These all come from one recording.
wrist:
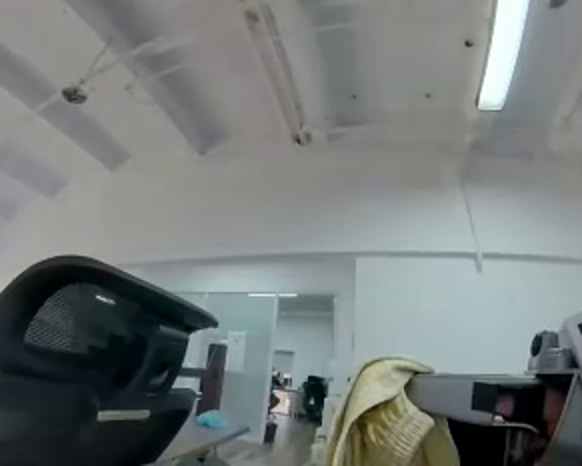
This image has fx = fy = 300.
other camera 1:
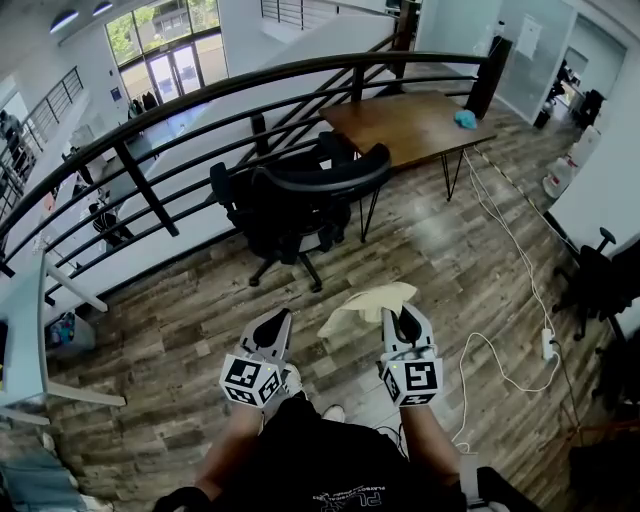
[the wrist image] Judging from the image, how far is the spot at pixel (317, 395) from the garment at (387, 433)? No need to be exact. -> 3.8 m
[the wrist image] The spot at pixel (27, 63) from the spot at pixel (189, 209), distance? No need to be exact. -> 2.3 m
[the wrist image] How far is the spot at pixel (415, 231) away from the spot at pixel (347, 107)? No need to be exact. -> 1.3 m
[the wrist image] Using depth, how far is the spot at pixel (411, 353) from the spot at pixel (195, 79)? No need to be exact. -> 3.0 m
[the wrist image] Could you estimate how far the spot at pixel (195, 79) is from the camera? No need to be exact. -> 2.7 m
